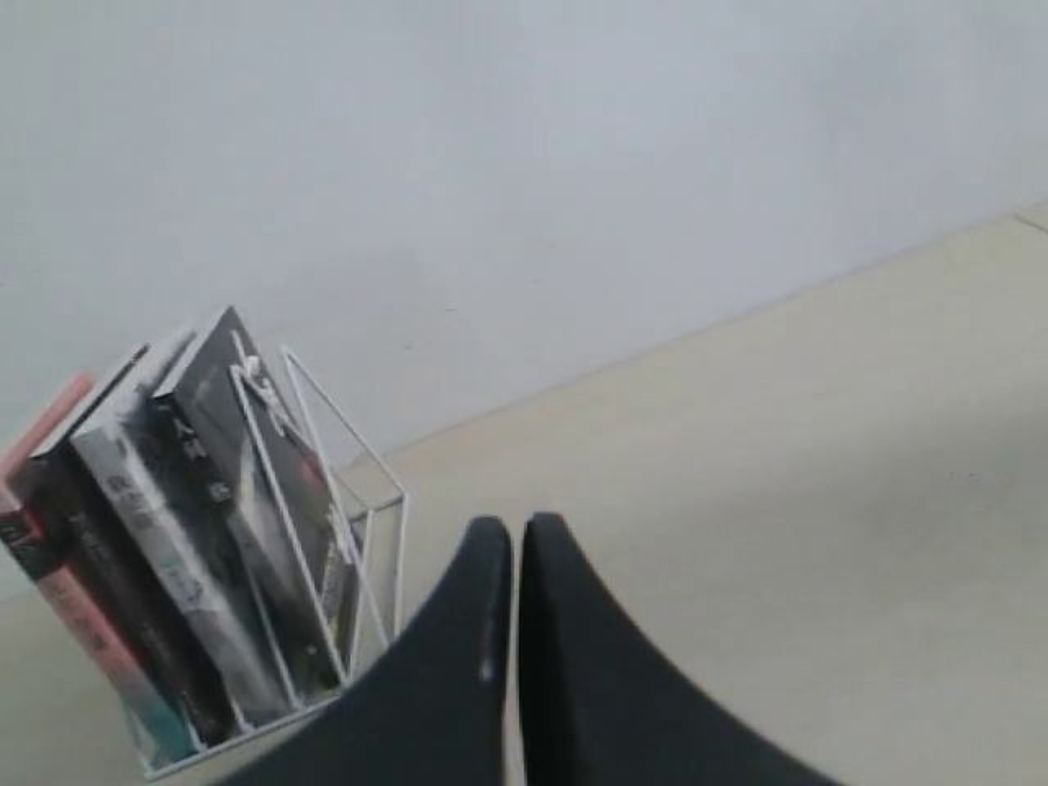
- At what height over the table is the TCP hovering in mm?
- 237 mm
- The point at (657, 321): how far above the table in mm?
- 25 mm
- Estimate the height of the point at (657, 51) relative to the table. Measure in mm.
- 229 mm
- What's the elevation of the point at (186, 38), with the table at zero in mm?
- 366 mm
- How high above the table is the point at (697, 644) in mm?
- 0 mm
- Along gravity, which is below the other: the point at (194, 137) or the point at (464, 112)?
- The point at (464, 112)
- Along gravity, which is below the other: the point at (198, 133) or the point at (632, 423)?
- The point at (632, 423)
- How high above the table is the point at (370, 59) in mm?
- 305 mm
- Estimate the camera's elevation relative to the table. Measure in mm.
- 311 mm
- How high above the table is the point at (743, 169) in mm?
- 120 mm
